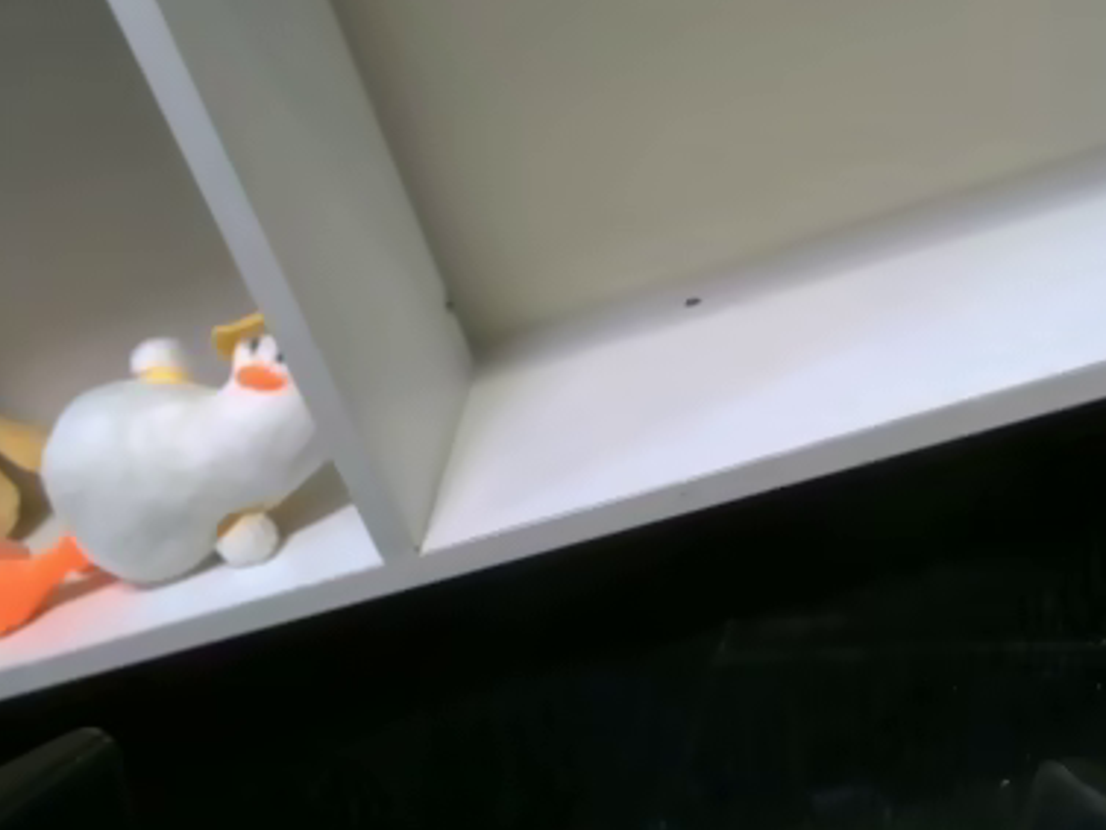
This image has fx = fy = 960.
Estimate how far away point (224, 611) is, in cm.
31.5
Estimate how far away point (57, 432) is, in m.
0.34
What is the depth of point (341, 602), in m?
0.31
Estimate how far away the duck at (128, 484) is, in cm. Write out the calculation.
Actual span ≈ 7.3 cm
Opposite edges: (100, 385), (156, 582)
Span in pixels = √((156 - 100)² + (582 - 385)²) = 205 px
Distance = focal length · actual span / span in pixels = 960 · 7.3 / 205 = 34.2 cm
